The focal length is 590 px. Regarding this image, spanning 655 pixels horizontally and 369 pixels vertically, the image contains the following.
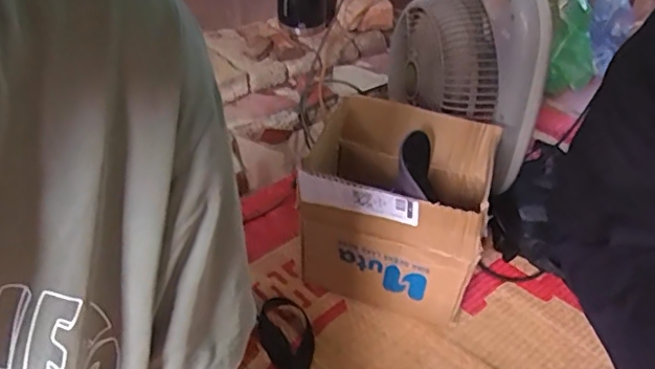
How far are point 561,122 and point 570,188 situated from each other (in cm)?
47.7

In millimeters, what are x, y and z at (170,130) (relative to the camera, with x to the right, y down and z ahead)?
(-72, -25, 271)

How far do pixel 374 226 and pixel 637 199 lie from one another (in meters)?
0.339

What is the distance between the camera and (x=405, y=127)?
2.772 feet

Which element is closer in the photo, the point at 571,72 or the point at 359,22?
the point at 359,22

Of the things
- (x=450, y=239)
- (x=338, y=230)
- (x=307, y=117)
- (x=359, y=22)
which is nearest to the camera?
(x=450, y=239)

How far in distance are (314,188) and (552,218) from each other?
1.364 feet

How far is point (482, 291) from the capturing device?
0.880 metres

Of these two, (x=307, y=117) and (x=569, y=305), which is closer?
(x=569, y=305)

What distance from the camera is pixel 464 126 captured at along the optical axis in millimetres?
814

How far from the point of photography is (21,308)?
26.4 centimetres

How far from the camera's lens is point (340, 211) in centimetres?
74.0

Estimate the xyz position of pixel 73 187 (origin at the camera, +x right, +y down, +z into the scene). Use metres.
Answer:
(-0.108, 0.001, 0.252)

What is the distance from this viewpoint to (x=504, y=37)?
2.688 feet

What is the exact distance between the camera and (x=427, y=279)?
2.502ft

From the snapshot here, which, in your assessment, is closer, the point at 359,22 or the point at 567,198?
the point at 567,198

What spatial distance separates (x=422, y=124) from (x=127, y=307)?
0.594 metres

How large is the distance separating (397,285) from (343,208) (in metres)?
0.142

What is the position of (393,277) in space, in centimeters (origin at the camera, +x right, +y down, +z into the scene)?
(8.8, 12.3, 78.4)

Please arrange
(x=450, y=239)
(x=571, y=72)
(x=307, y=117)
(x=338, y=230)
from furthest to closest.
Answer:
(x=571, y=72) → (x=307, y=117) → (x=338, y=230) → (x=450, y=239)

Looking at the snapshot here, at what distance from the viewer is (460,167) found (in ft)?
2.730

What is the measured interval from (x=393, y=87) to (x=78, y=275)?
0.856 metres

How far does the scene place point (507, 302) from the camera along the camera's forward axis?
2.851 feet
